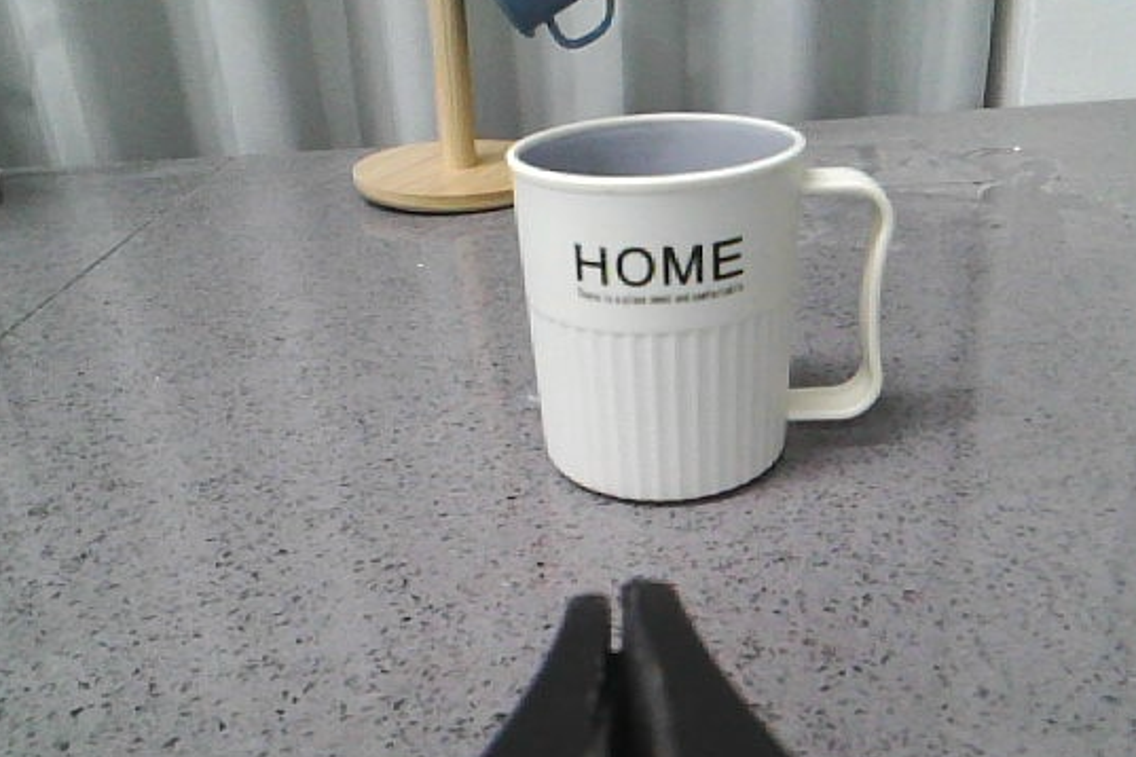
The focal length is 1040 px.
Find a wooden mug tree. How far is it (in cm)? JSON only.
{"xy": [451, 176], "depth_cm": 61.3}
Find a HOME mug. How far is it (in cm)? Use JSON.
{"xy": [656, 220], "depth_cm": 26.0}
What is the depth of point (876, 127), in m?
0.738
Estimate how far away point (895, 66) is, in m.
0.776
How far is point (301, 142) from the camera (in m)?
0.761
